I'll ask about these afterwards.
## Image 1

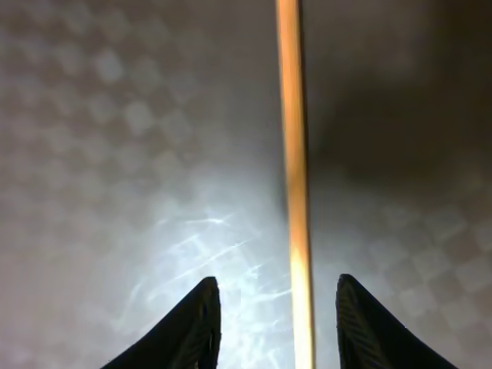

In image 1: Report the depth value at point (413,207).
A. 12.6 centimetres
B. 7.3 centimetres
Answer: A
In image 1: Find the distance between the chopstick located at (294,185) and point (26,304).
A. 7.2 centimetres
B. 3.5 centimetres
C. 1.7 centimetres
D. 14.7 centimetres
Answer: D
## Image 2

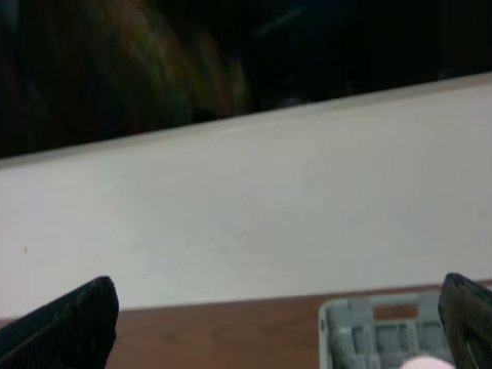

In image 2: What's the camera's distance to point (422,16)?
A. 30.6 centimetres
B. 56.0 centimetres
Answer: B
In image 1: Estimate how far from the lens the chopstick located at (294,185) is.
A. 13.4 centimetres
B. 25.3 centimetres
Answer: A
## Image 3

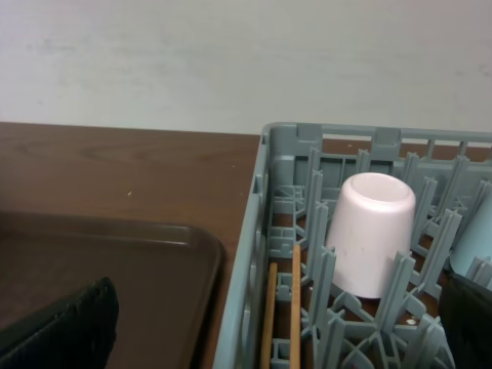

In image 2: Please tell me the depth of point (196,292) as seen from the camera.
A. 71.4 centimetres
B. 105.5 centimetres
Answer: A
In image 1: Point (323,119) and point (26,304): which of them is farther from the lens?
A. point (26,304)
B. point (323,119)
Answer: A
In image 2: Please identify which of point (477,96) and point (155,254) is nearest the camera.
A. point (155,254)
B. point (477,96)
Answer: B
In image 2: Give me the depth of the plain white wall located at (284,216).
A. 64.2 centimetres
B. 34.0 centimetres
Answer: A
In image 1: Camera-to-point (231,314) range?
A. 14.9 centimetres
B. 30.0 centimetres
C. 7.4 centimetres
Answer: A
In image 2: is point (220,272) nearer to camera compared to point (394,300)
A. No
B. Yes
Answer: A
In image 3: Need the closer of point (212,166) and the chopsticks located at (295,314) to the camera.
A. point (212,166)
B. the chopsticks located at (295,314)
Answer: B
